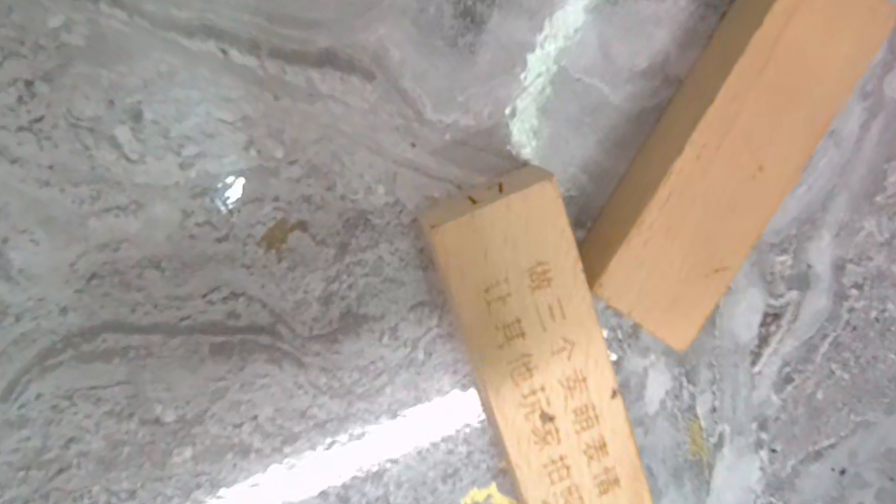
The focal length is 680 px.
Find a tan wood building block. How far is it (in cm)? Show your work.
Location: (798, 38)
Opposite edges: (676, 95), (801, 175)
Apparent span = √((801 - 676)² + (175 - 95)²) = 148 px
Real span ≈ 2.8 cm
Depth = focal length × real span / apparent span = 680 × 2.8 / 148 = 12.9 cm
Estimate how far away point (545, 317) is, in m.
0.125
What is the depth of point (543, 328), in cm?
12.5
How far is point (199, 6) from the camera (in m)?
0.116
